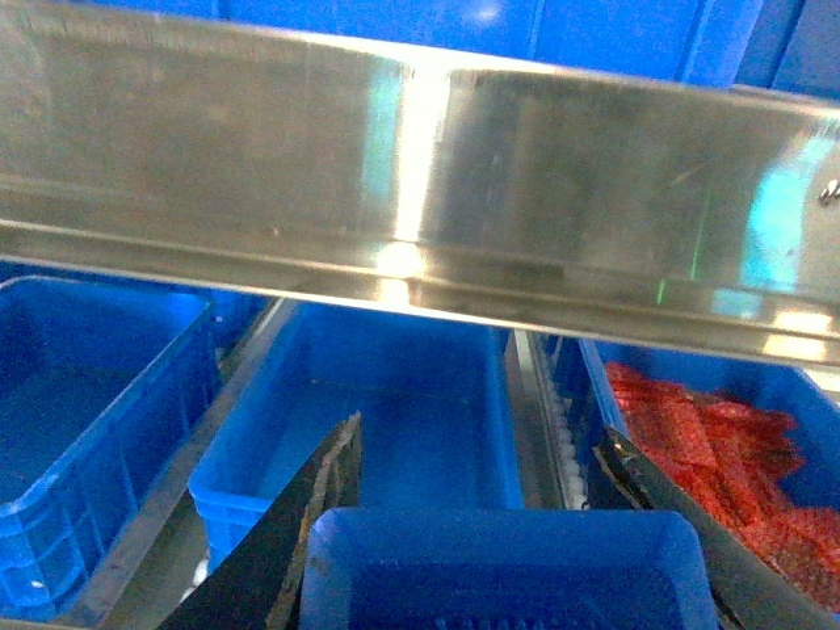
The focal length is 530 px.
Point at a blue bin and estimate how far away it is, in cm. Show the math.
Location: (526, 570)
Edges: (306, 568), (704, 568)
Apparent size = 704 - 306 = 398 px
Actual size ~ 4.8 cm
Distance from the camera = focal length * actual size / apparent size = 530 * 4.8 / 398 = 6.4 cm
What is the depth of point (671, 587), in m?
0.065
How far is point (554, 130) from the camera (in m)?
0.177
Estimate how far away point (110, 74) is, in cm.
17.6
